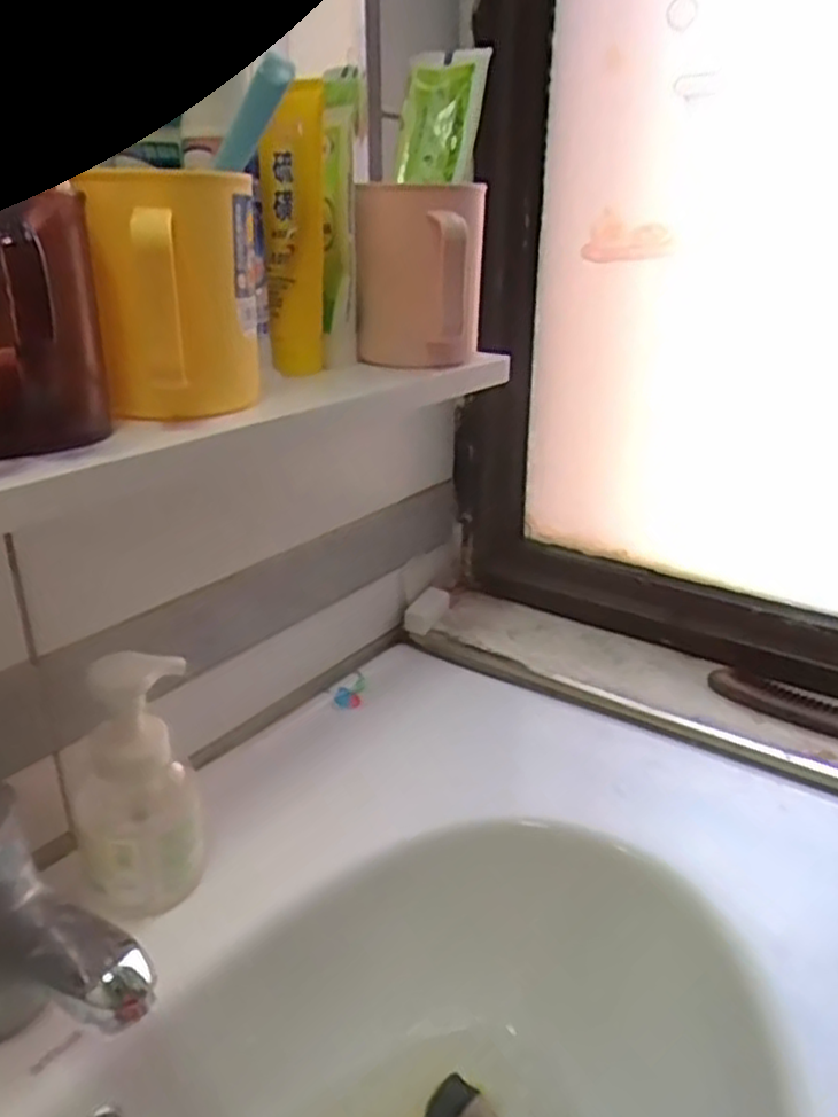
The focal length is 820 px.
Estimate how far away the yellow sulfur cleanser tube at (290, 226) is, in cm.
47.4
